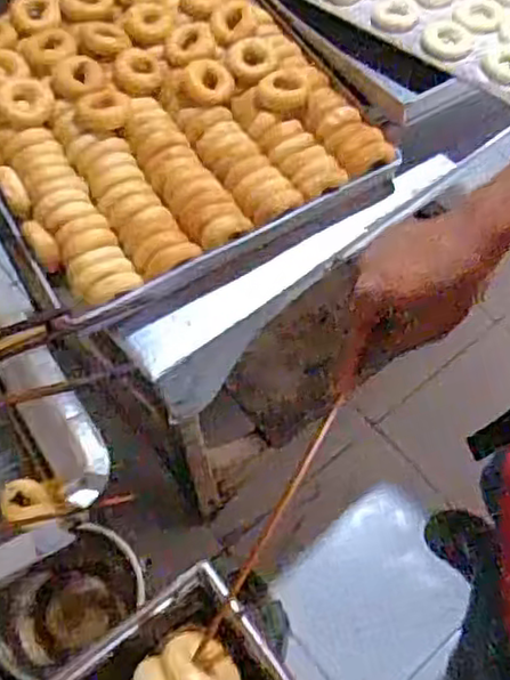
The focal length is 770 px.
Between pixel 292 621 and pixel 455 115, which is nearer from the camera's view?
pixel 455 115

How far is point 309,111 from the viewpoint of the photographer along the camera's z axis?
101.6cm

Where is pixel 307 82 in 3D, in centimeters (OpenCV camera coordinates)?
(7.1, -34.8, 102.6)

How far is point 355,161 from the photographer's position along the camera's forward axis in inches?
38.87

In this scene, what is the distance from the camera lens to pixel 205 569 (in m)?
0.697

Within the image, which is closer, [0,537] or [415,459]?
[0,537]

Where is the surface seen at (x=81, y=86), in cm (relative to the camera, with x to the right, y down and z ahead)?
(-23.0, -33.9, 103.0)

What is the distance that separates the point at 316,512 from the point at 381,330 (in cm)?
38.6

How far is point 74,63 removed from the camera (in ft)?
3.414

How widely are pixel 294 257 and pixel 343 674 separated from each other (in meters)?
0.840

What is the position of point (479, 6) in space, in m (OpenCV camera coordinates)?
(0.315, -0.468, 1.045)

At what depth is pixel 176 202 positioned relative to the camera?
961 mm

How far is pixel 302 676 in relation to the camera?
4.683 ft

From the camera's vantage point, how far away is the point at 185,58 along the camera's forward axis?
3.464ft

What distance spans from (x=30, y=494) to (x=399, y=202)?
0.594 metres

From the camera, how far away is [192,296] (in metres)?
0.950

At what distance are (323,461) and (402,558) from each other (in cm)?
23.8

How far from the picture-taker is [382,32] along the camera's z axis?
103.4 centimetres

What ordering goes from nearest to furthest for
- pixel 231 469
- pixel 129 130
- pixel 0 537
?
pixel 0 537 → pixel 129 130 → pixel 231 469

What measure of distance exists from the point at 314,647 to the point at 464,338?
0.644 meters

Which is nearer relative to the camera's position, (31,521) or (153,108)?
(31,521)

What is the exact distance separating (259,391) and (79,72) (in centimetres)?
67.5

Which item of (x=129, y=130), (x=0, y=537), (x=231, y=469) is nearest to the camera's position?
(x=0, y=537)
